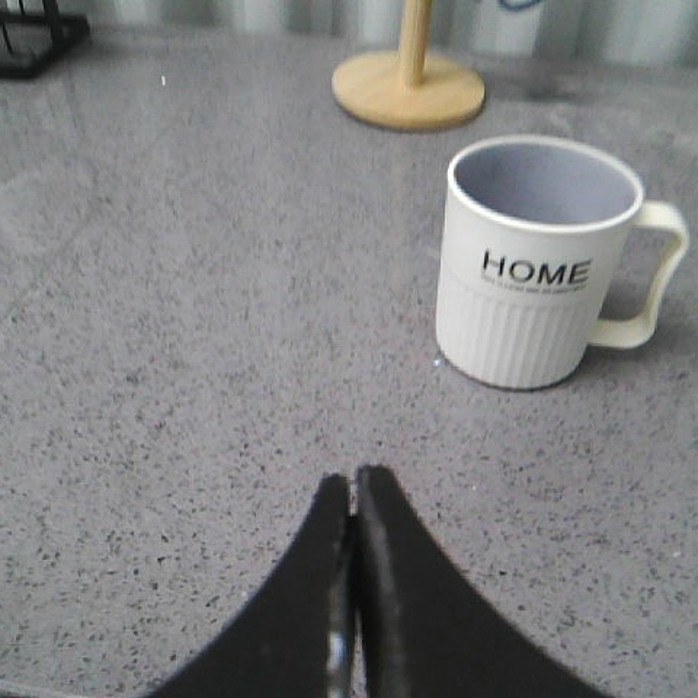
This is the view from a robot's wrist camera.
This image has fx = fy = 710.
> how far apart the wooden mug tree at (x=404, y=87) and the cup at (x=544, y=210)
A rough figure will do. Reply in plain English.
I get 0.26 m.
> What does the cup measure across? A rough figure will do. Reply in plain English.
I'd put it at 0.10 m.
